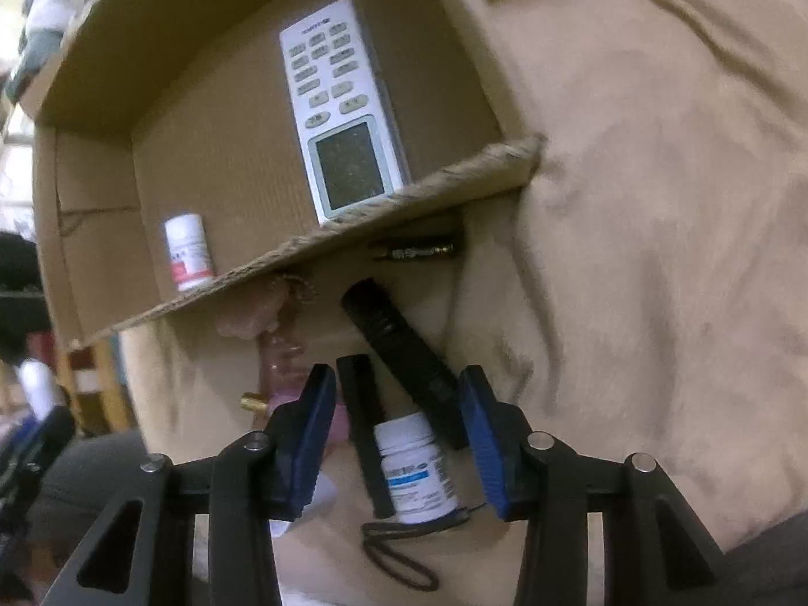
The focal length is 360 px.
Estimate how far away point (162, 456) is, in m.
0.068
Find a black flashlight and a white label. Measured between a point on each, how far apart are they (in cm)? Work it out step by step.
Black flashlight: at (400, 340), depth: about 15.4 cm
White label: at (412, 468), depth: about 13.4 cm
Gap in the image plane: about 5.2 cm
Depth gap = 15.4 - 13.4 = 2.0 cm
Distance = sqrt(gap in the image plane^2 + depth gap^2) = sqrt(5.2^2 + 2.0^2) = 5.6 cm
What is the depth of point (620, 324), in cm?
11.6
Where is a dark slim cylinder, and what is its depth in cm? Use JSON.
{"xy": [417, 249], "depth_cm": 15.4}
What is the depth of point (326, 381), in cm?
11.2
